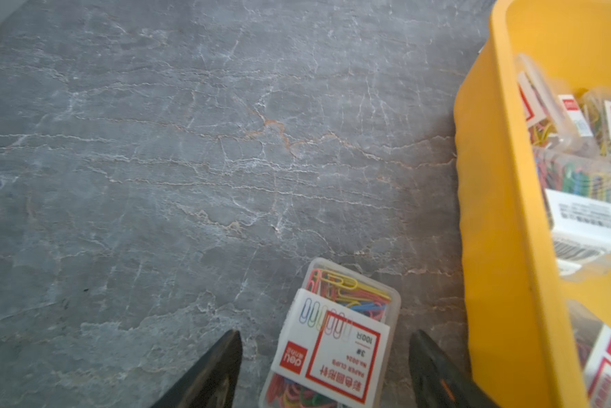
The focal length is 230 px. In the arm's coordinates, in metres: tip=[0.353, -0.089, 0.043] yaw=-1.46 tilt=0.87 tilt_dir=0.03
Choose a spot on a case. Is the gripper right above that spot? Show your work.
Case: at (332, 341)
Spot straight below the gripper: (322, 334)
Offset right in the picture ≈ 0.005 m
Offset up in the picture ≈ -0.003 m
Picture right, in the arm's axes = (cos(yaw), sin(yaw)) = (cos(-1.46), sin(-1.46)) = (0.111, -0.994)
Picture up, in the arm's axes = (-sin(yaw), cos(yaw)) = (0.994, 0.111)
Move = offset right · picture right + offset up · picture up = 0.005 · (0.111, -0.994) + (-0.003) · (0.994, 0.111) = (-0.002, -0.005) m
Goal = tip + move = (0.353, -0.089) + (-0.002, -0.005) = (0.351, -0.094) m
Distance to move = √((-0.002)² + (-0.005)²) = 0.005 m
Lined up (within 0.02 m)? 0.005 < 0.02, so yes
